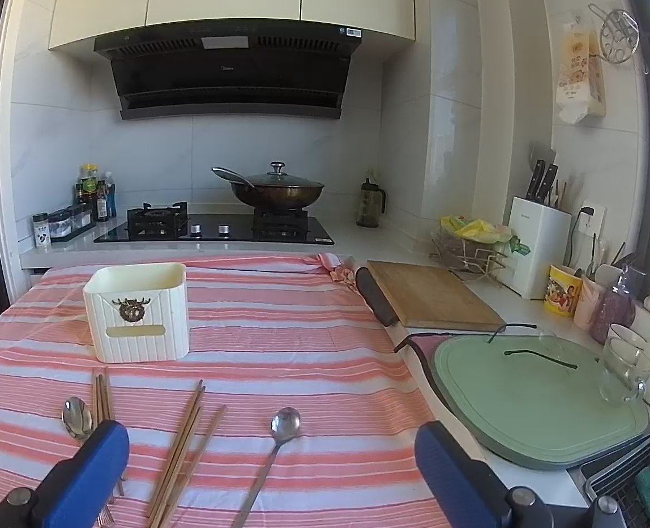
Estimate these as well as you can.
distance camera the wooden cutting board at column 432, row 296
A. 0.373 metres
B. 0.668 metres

B.

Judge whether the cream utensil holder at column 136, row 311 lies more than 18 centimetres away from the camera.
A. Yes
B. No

A.

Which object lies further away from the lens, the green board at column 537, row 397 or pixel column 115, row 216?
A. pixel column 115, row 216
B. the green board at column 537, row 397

A.

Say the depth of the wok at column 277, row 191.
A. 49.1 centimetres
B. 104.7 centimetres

B.

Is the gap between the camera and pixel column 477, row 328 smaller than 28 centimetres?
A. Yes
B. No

B.

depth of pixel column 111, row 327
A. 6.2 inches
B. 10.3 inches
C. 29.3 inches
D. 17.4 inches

D.

